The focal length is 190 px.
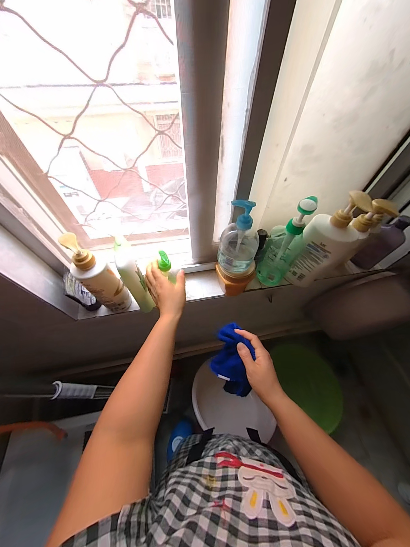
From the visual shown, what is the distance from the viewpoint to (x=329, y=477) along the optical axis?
276 mm

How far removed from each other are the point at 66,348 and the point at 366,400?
1692mm

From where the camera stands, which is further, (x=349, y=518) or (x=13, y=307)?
(x=13, y=307)

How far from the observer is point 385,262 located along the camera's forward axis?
1.895 ft

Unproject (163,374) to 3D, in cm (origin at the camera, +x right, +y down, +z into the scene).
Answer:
(-7.0, 16.9, 31.8)

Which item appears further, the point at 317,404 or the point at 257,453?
the point at 317,404

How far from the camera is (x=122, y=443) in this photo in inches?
9.23

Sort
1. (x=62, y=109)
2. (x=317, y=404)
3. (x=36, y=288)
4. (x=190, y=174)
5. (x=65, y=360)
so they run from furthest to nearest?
(x=317, y=404) > (x=65, y=360) > (x=62, y=109) > (x=36, y=288) > (x=190, y=174)

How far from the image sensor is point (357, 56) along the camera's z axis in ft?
0.850

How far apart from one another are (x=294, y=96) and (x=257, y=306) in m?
0.658

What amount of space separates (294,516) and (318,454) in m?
0.117

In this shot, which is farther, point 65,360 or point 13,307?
point 65,360

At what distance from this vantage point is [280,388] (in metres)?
0.334

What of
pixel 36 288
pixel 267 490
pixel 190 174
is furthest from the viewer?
pixel 36 288

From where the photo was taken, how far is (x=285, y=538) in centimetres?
18.0

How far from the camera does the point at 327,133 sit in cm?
33.7

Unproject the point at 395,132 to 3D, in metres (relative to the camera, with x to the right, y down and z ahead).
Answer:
(0.361, -0.267, 0.359)

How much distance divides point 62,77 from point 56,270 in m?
0.457

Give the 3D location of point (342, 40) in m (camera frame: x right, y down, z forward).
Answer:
(0.175, -0.297, 0.242)

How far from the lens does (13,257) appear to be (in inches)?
13.01

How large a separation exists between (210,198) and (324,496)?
0.509 m

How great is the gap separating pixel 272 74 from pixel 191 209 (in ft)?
0.734

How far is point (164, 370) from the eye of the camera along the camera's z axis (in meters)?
0.324
